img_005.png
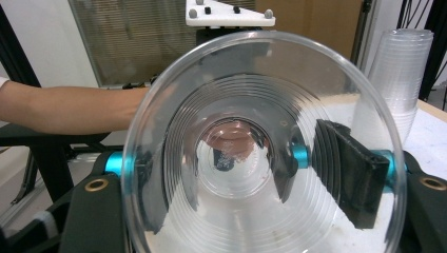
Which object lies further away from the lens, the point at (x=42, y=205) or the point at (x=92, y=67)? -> point at (x=92, y=67)
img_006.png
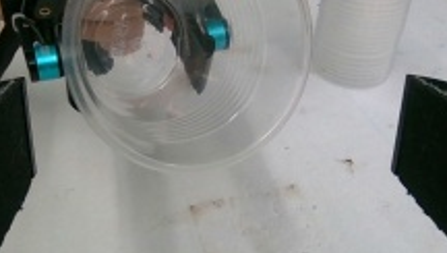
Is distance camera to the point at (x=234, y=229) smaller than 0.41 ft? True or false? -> False.
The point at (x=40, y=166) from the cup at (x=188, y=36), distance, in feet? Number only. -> 0.6
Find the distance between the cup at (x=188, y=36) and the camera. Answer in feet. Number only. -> 0.7
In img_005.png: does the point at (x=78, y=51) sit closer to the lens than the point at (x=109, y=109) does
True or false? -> False.
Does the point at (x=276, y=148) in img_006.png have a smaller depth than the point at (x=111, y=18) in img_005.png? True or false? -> True.
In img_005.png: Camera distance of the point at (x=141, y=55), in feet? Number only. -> 7.9
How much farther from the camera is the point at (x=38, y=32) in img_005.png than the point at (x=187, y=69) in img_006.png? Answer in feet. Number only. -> 6.2
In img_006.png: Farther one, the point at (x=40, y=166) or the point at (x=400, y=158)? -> point at (x=40, y=166)
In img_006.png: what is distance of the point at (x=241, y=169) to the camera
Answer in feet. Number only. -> 1.1
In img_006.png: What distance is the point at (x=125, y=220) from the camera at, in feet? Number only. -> 1.0
